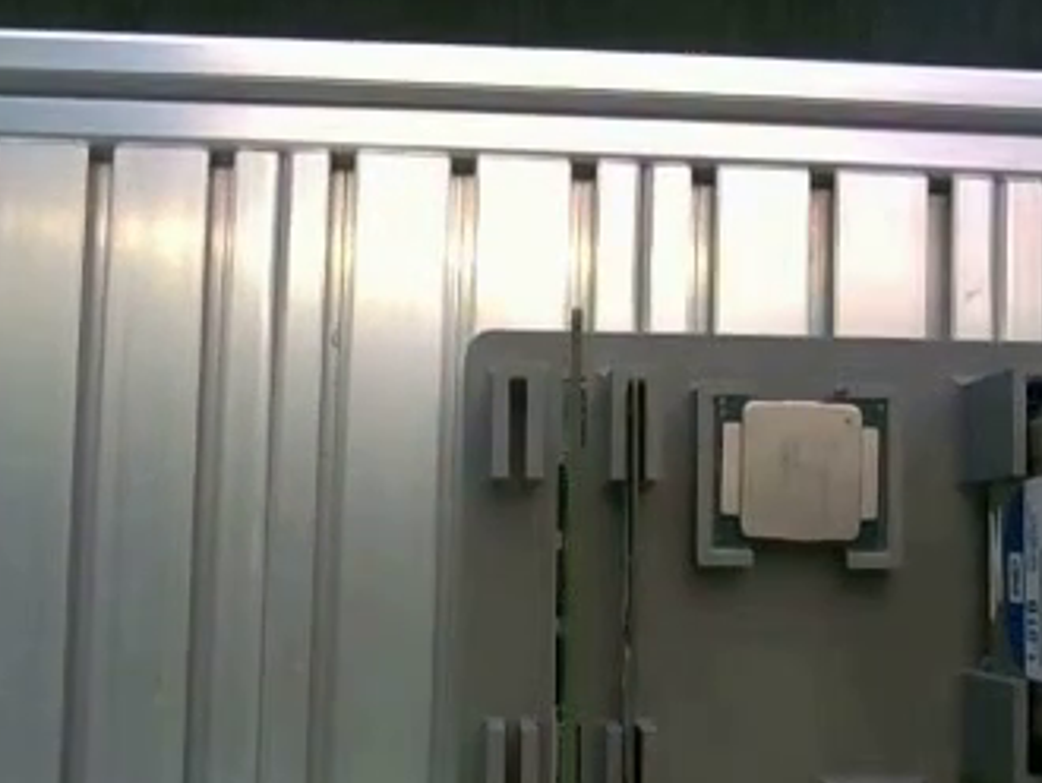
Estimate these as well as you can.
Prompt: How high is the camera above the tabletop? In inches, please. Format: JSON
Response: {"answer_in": 15.9}

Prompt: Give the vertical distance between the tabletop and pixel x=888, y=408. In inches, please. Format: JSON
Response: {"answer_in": 0.8}

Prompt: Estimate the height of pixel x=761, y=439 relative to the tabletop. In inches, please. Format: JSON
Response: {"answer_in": 0.9}

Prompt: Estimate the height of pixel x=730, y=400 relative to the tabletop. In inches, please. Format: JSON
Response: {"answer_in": 0.7}

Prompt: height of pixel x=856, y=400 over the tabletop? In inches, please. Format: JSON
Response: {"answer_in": 0.7}

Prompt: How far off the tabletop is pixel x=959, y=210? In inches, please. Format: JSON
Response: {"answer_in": 0.0}

